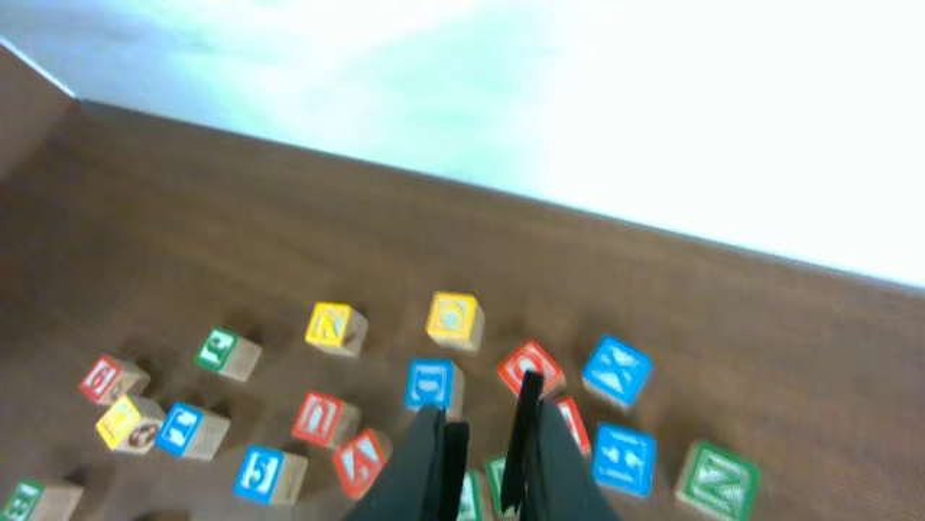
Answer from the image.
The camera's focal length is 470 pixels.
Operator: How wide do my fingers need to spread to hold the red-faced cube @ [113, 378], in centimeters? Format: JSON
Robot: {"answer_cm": 3.5}
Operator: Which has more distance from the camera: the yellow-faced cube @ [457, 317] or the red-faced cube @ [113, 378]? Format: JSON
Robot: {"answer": "red-faced cube"}
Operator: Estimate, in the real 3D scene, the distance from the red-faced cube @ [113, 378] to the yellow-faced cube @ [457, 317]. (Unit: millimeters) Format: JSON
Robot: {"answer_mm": 287}
